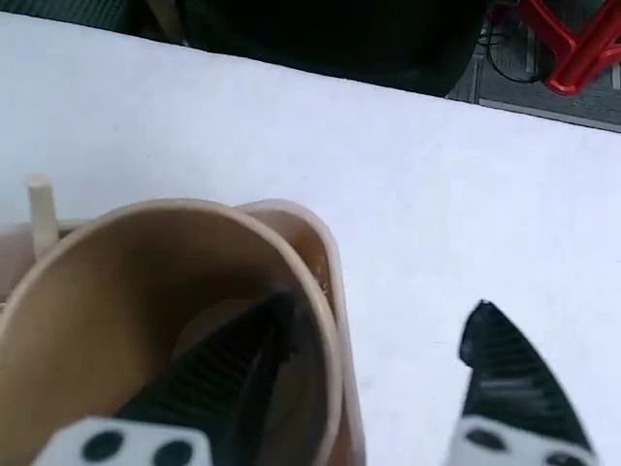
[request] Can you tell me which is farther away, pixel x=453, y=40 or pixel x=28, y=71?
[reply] Pixel x=453, y=40
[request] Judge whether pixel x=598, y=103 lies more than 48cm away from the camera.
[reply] Yes
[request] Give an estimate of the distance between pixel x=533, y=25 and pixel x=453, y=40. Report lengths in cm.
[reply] Approx. 64cm
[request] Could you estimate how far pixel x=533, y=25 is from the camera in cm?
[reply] Approx. 108cm
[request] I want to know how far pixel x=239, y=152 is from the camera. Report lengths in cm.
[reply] Approx. 29cm
